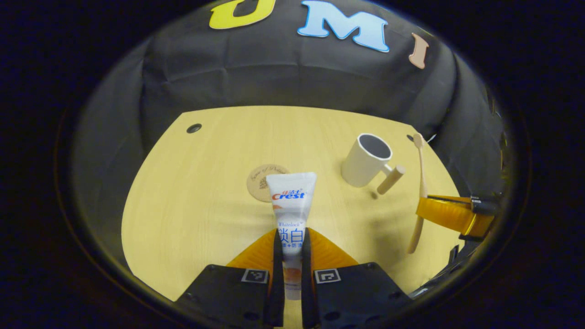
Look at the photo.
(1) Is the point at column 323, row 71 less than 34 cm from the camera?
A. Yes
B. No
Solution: B
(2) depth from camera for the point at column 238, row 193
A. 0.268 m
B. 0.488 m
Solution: A
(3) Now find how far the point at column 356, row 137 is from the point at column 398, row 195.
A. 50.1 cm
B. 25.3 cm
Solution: B
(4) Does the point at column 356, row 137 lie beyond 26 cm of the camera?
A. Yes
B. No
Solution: A
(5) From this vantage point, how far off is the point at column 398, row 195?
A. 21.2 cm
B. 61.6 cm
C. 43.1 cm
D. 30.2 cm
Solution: D
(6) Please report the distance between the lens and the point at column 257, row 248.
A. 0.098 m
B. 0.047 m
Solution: A
